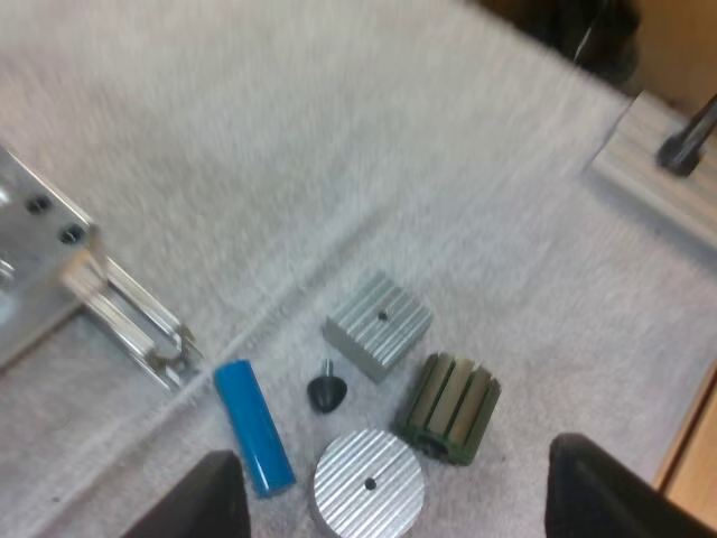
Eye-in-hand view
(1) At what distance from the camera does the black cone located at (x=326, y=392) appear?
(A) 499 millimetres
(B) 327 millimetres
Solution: B
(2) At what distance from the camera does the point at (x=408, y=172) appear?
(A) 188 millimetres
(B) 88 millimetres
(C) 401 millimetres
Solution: C
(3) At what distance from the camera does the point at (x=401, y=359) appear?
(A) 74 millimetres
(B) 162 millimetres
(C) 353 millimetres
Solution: C
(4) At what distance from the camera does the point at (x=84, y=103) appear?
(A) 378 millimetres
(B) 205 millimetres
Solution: A
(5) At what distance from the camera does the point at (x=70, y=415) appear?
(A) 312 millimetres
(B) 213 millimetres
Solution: A
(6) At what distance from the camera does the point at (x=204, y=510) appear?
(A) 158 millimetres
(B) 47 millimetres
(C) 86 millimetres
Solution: C
